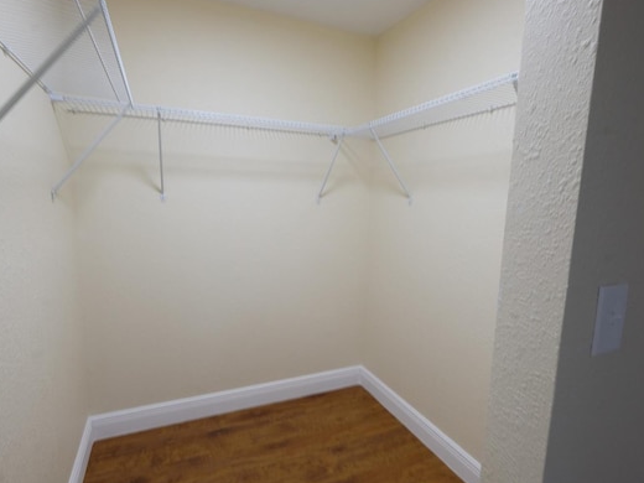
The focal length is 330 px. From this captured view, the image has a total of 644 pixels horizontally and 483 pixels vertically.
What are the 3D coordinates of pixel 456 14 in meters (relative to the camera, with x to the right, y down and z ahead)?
(0.65, -1.11, 1.68)

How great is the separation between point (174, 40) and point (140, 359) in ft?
5.81

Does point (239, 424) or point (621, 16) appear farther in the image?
point (239, 424)

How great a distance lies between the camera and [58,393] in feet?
4.12

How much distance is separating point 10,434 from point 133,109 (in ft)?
4.36

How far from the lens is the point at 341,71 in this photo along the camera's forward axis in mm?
2151

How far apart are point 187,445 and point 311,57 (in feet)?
7.80

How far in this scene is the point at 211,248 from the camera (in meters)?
1.92

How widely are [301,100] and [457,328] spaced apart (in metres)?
1.58

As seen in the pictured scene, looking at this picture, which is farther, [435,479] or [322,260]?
[322,260]

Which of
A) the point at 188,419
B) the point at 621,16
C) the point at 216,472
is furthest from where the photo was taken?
the point at 188,419

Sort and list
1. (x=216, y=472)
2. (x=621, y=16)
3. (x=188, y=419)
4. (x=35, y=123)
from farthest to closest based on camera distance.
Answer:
(x=188, y=419)
(x=216, y=472)
(x=35, y=123)
(x=621, y=16)

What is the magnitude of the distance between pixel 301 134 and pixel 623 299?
177 cm

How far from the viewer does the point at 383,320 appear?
2273 mm

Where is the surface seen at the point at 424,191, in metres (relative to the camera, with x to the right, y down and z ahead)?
(0.56, -0.28, 1.90)

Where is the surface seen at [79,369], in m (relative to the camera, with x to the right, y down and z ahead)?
(-1.23, 0.65, 1.58)

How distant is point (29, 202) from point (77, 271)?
2.27 ft

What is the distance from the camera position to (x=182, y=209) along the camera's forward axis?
182 centimetres

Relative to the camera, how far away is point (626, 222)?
580 mm

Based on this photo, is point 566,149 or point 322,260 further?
point 322,260

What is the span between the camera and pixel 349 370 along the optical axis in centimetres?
243

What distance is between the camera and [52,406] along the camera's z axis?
3.87 feet

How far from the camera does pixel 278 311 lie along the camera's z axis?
7.06 feet
